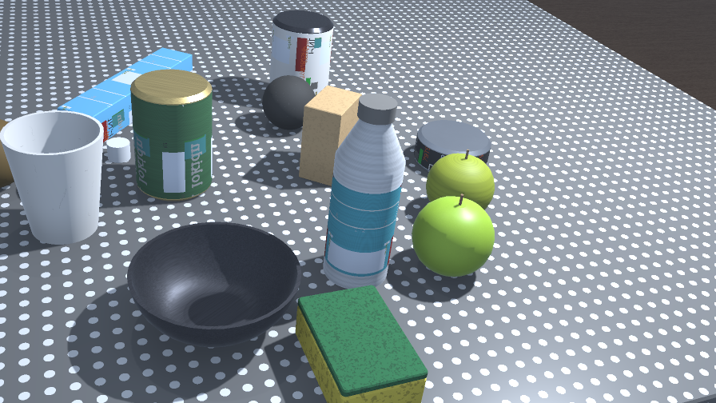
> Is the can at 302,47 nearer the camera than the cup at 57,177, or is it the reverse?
the cup
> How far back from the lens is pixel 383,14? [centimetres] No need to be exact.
~126 cm
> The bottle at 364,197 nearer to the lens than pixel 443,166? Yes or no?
yes
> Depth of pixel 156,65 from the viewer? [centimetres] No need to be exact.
~87 cm
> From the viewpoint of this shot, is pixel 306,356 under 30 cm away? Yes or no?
no
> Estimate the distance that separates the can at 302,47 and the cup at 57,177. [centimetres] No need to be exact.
~36 cm
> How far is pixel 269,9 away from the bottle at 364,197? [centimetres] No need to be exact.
~75 cm
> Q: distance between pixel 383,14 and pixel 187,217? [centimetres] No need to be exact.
~72 cm
